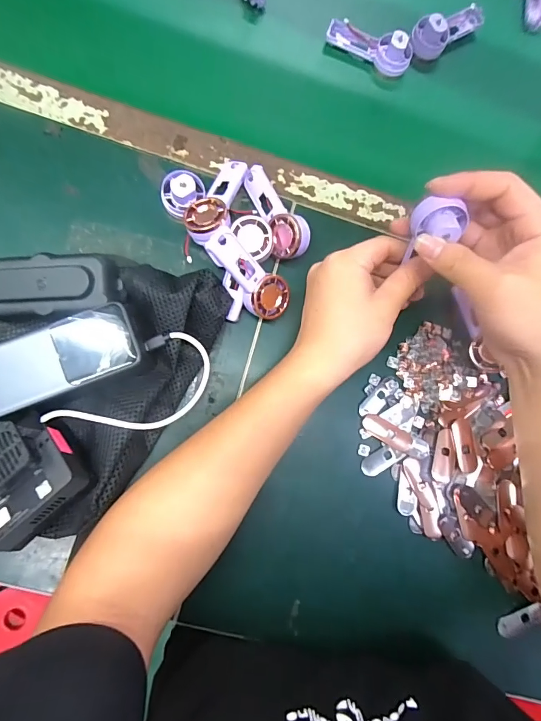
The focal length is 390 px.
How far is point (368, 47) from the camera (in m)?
0.406
